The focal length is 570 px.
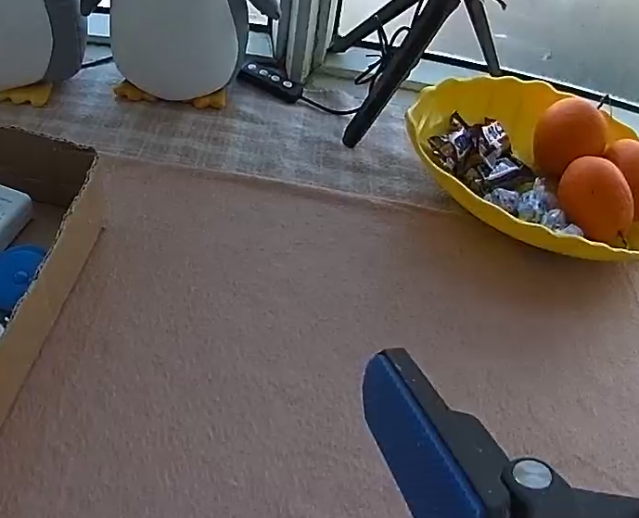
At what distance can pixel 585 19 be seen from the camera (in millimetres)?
544

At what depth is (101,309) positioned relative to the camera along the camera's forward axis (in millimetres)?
346

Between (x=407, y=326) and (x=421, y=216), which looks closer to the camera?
(x=407, y=326)

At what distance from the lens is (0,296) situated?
0.313 metres

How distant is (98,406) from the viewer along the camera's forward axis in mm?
305

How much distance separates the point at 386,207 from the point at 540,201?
13.2 centimetres

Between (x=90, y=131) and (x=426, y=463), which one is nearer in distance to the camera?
(x=426, y=463)

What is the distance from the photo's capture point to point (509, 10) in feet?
1.783

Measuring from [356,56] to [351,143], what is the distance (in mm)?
130

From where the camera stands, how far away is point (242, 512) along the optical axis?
285 millimetres

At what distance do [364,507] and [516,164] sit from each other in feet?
1.085

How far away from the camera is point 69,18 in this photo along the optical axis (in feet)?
1.477

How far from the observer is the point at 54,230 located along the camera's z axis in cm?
37.1

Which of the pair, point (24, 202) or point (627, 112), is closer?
point (24, 202)

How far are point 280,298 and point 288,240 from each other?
5.2cm

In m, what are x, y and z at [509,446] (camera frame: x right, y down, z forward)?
(0.126, 0.118, 0.339)

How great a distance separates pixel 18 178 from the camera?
0.376 metres

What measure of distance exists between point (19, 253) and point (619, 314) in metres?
0.455

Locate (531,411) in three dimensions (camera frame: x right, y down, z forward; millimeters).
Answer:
(146, 102, 357)

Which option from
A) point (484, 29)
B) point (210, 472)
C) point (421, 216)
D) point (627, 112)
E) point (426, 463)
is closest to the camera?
point (426, 463)

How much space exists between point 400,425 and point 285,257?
0.306 metres

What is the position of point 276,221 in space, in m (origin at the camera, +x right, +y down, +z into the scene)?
(-0.032, -0.027, 0.425)

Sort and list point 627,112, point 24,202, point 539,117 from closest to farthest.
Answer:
point 24,202 → point 539,117 → point 627,112
